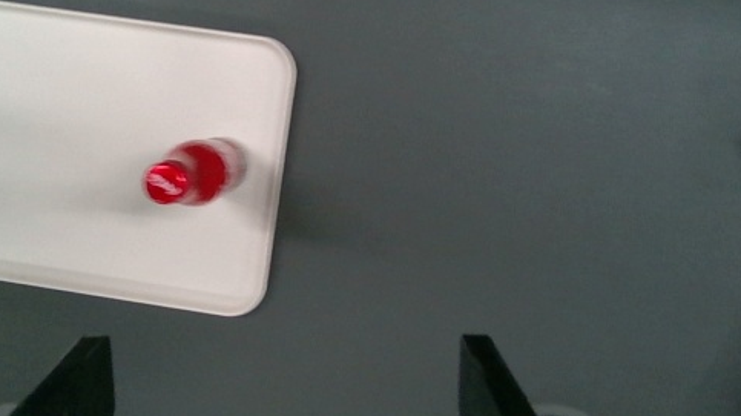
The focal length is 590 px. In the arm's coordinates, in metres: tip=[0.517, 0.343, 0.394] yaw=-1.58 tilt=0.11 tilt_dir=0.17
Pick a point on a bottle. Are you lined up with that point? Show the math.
Bottle: pixel (203, 169)
Where the gripper would land: (318, 190)
Gap right in the picture ≈ -0.074 m
Gap up in the picture ≈ 0.030 m
Picture right, in the arm's axes = (cos(yaw), sin(yaw)) = (cos(-1.58), sin(-1.58)) = (-0.009, -1.000)
Picture up, in the arm's axes = (-sin(yaw), cos(yaw)) = (1.000, -0.009)
Move = gap right × picture right + gap up × picture up = -0.074 × (-0.009, -1.000) + 0.030 × (1.000, -0.009) = (0.031, 0.074) m
New position = tip + move = (0.517, 0.343) + (0.031, 0.074) = (0.548, 0.417) m
Length of the move = √(0.031² + 0.074²) = 0.080 m
Lined up (within 0.02 m)? 0.080 ≥ 0.02, so no
